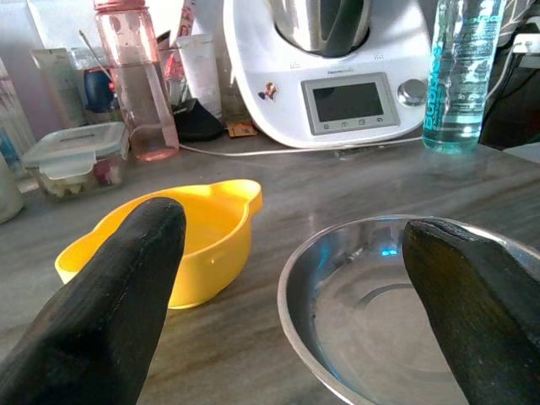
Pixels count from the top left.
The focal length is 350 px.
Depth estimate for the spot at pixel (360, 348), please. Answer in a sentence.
The spot at pixel (360, 348) sits 190 mm from the camera.
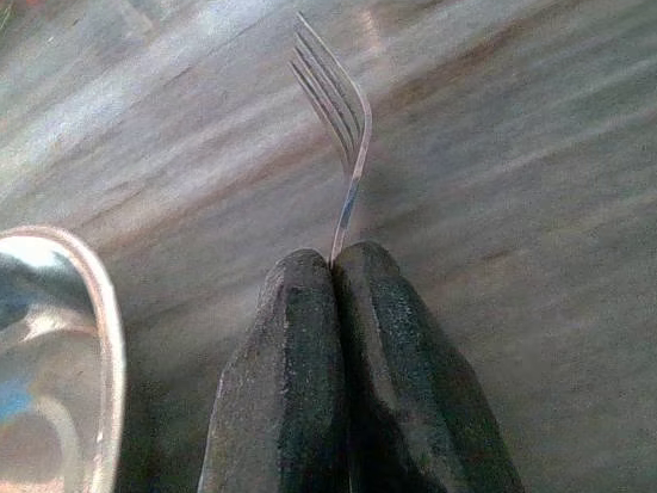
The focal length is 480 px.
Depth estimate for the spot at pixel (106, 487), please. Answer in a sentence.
The spot at pixel (106, 487) sits 83 mm from the camera.
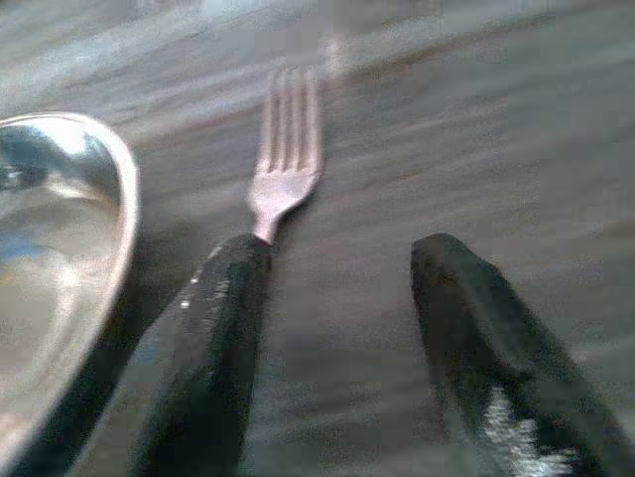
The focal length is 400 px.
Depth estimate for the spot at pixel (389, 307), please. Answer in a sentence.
The spot at pixel (389, 307) sits 105 mm from the camera.
